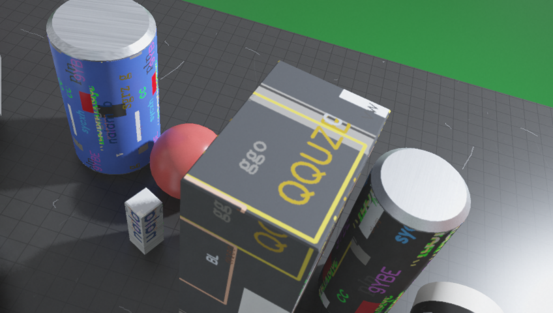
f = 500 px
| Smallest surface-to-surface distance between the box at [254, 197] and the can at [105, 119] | 90 millimeters |
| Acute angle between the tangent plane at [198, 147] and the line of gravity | 68 deg |
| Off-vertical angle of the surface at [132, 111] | 0 deg |
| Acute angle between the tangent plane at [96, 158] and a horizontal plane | 90 deg |
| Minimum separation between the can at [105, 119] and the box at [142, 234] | 48 millimeters |
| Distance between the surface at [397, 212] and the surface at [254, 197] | 79 millimeters |
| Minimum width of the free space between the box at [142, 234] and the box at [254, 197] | 42 millimeters |
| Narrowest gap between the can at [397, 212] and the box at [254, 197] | 4 millimeters |
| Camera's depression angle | 50 deg |
